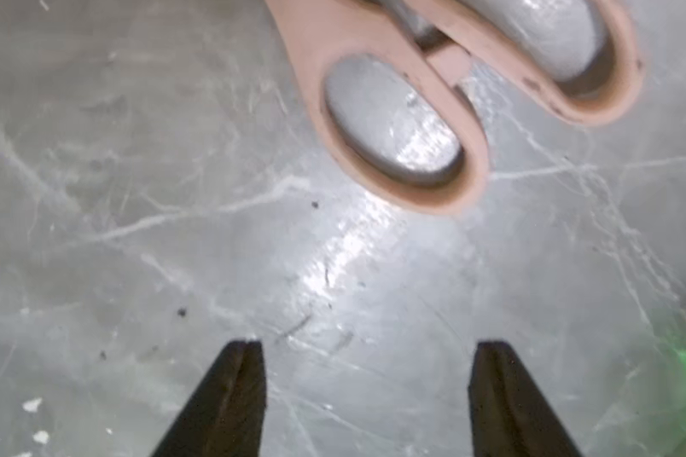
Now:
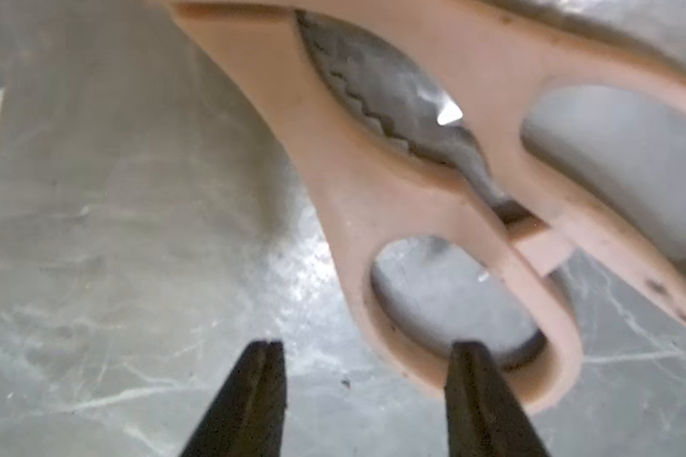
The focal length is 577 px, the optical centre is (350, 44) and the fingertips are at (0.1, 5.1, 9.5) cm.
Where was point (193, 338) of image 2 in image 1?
[194, 167]
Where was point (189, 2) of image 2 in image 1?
out of view
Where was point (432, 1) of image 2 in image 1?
out of view
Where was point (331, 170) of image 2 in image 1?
out of view
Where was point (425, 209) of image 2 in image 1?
[358, 28]
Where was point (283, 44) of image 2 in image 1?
out of view
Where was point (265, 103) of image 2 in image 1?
out of view
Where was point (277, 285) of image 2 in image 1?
[257, 115]
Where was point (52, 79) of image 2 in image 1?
out of view
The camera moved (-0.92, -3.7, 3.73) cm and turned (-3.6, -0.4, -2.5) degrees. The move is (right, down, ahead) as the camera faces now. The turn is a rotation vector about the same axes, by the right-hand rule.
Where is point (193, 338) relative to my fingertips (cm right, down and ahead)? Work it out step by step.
Match in image 1: (194, 167)
Lens distortion: small
Corrected for the turn = (194, 167) rotated by (3.6, 0.4, 2.5) degrees = (196, 123)
Parallax in y = 123 − 338 = -215 px
Pixels from centre = 123 − 44 = 79 px
Depth = (focal length × move down − pixels from centre × move ahead) / parallax = (577 × (-3.7) − 79 × 3.73) / (-215) = (-2134.9 − 294.67) / (-215) = -2429.57 / (-215) = 11.3 cm
Right of the camera ≈ -3.1 cm
Down from the camera ≈ 5.4 cm
From the fingertips = (right, down, depth) − fingertips = (-3.1, 5.4, 11.3) − (0.1, 5.1, 9.5) = (-3.2, 0.3, 1.8) cm
Between the fingers? maybe
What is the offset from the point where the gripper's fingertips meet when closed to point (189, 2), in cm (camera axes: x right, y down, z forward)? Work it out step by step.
Match in image 1: out of view, so can't triangulate
Depth by eye ≈ 8.4 cm
Right of the camera = (x − centre x) × depth / focal length = (189 − 350) × 8.4 / 577 = -2.3 cm
Down from the camera = (y − centre y) × depth / focal length = (2 − 44) × 8.4 / 577 = -0.6 cm
From the fingertips = (right, down, depth) − fingertips = (-2.3, -0.6, 8.4) − (0.1, 5.1, 9.5) = (-2.4, -5.7, -1.1) cm
Between the fingers? no
